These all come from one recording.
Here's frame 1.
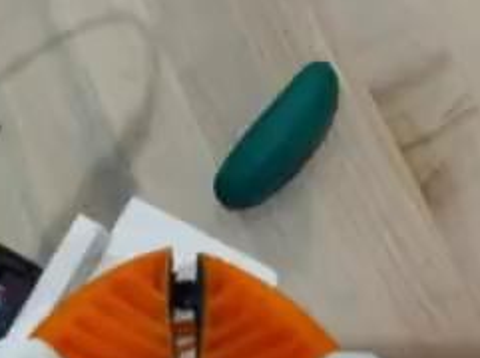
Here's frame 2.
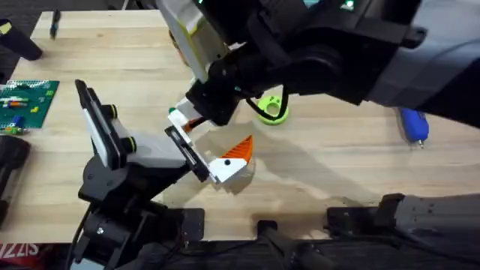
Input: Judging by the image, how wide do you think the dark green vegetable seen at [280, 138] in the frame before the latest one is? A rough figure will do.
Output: 3cm.
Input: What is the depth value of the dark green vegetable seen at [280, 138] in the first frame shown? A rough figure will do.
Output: 37cm.
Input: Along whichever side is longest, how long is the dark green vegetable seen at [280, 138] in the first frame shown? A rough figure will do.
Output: 9cm.
